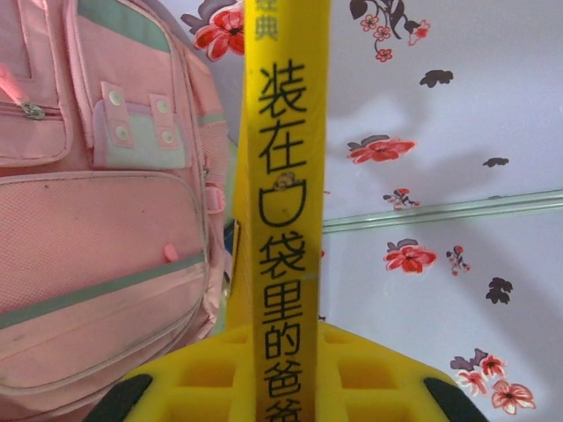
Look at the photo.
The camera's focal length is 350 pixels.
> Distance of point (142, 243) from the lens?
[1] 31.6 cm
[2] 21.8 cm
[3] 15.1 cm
[1] 31.6 cm
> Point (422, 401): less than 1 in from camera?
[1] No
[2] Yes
[1] No
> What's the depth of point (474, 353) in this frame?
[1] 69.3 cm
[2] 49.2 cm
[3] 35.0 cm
[1] 69.3 cm
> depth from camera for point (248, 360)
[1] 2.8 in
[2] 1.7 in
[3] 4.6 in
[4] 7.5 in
[1] 2.8 in
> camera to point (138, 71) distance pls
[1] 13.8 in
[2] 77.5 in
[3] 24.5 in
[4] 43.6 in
[1] 13.8 in
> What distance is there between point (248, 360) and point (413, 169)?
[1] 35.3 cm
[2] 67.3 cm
[2] 67.3 cm
